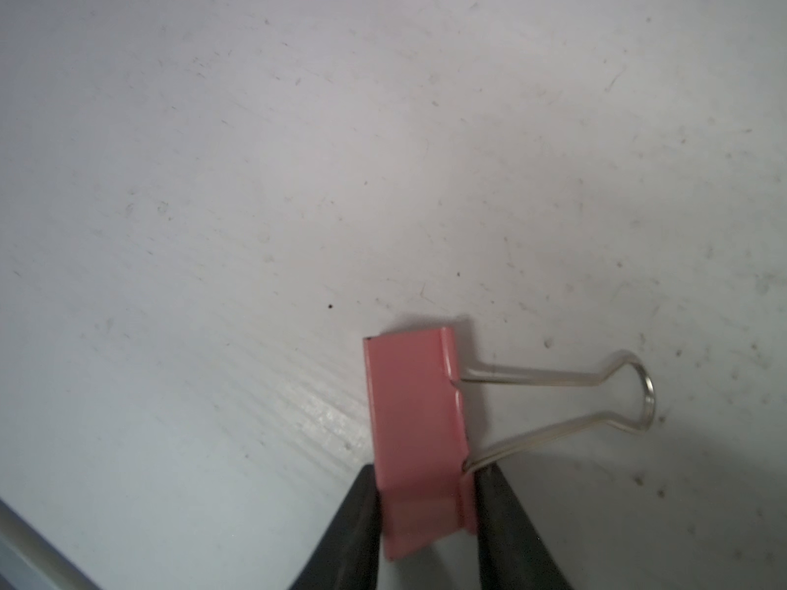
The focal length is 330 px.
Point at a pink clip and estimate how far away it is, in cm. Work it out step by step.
Position in the image: (420, 443)
Edge pixels: (374, 449), (465, 438)
Size in pixels = sqrt((465 - 374)**2 + (449 - 438)**2) = 92 px
Physical size ~ 2.5 cm
Depth = focal length * physical size / size in pixels = 330 * 2.5 / 92 = 9.0 cm
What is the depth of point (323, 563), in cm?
6.0
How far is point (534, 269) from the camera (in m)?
0.103
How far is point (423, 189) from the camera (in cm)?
11.0
